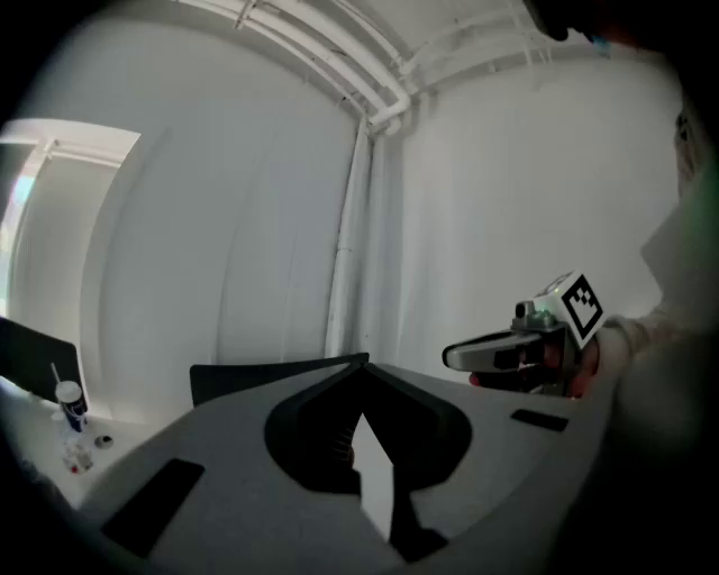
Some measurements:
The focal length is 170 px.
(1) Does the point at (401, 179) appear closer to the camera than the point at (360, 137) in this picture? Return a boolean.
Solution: False
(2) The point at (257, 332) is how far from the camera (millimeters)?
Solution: 646
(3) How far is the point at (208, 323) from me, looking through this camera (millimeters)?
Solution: 505
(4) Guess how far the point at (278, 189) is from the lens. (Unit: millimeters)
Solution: 706
